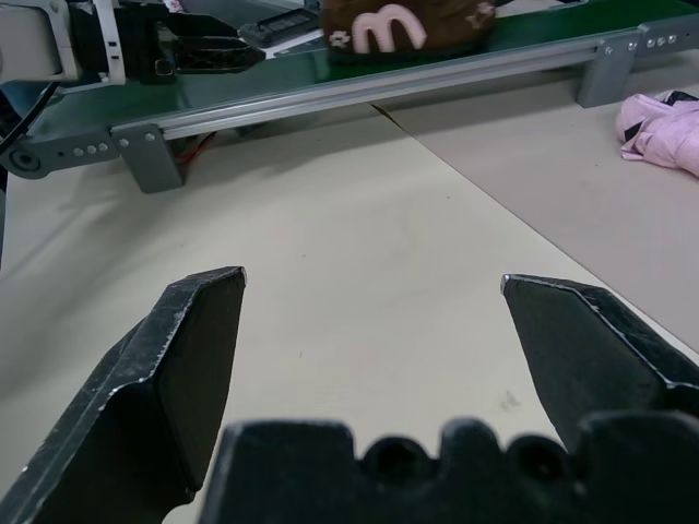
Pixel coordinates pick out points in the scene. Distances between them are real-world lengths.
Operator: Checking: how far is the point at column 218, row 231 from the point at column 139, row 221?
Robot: 8.6 cm
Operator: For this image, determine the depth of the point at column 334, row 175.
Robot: 40.2 cm
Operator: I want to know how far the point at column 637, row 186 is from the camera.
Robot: 33.3 cm
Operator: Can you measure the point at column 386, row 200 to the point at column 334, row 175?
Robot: 6.5 cm
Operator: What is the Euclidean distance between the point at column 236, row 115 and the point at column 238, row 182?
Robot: 6.2 cm
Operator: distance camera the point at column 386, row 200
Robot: 36.3 cm
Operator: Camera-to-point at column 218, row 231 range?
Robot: 36.2 cm
